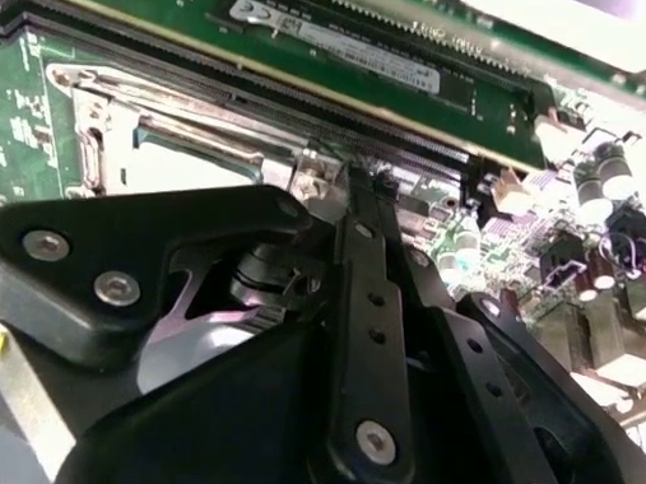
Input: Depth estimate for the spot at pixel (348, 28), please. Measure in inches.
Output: The camera is 4.5 in from the spot at pixel (348, 28).
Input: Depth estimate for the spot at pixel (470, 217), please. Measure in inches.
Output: The camera is 6.4 in from the spot at pixel (470, 217).
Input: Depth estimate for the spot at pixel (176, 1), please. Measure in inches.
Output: The camera is 4.0 in from the spot at pixel (176, 1).
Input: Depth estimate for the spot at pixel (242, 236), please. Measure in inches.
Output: The camera is 4.0 in from the spot at pixel (242, 236).
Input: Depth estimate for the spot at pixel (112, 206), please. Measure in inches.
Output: The camera is 3.4 in from the spot at pixel (112, 206).
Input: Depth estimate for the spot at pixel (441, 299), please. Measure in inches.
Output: The camera is 4.4 in from the spot at pixel (441, 299).
